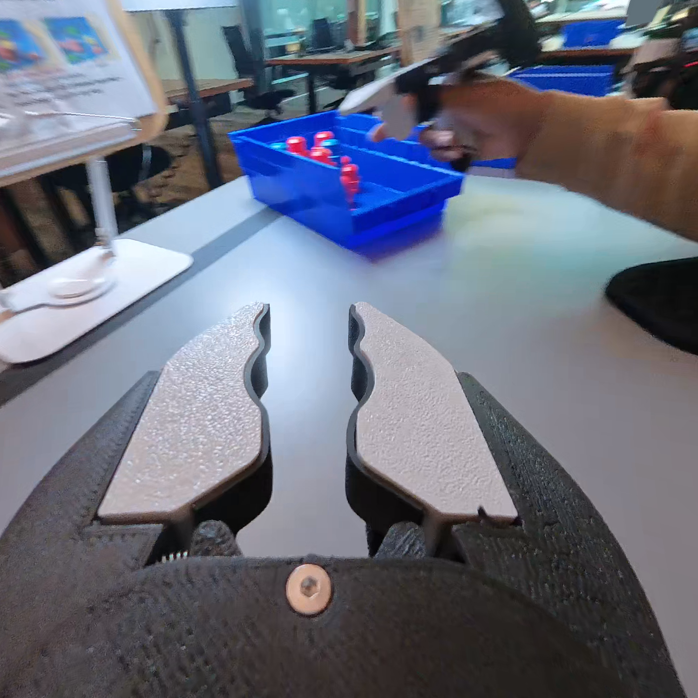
[request] What distance is the spot at (350, 373) from the camera at (inches)?
[reply] about 12.5 inches
[request] How much larger is the depth of the spot at (41, 255) than that of the spot at (188, 467) (inches)?
[reply] about 59.5 inches
[request] how far away is the spot at (55, 290) from the camera in this shot
[inches]
[reply] about 15.4 inches
[request] Please give distance of the spot at (188, 467) from the spot at (146, 18). [inches]
[reply] about 233.5 inches
[request] When you look at this picture and think about how far things are from the camera, which would you say is nearer, the spot at (400, 343) or the spot at (60, 139)?
[reply] the spot at (400, 343)
[request] Compute the norm of the vector from the spot at (55, 290) to the spot at (400, 343). [inches]
[reply] about 17.9 inches
[request] Distance from camera to the spot at (146, 18): does it exceed 91 inches? Write 1 for yes and 0 for no.
[reply] 1
